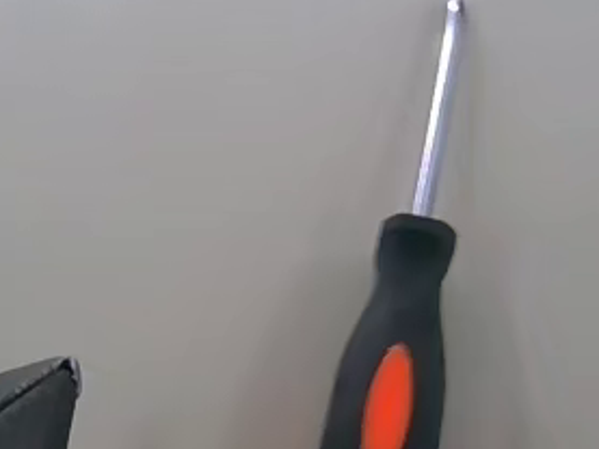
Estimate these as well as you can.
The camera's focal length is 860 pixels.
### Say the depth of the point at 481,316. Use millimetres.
189 millimetres

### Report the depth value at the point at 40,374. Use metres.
0.091 metres

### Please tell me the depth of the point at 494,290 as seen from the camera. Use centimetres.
19.4 centimetres

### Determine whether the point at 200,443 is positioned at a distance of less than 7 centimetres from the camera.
No

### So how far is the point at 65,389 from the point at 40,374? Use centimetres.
0.9 centimetres

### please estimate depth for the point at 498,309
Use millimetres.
191 millimetres

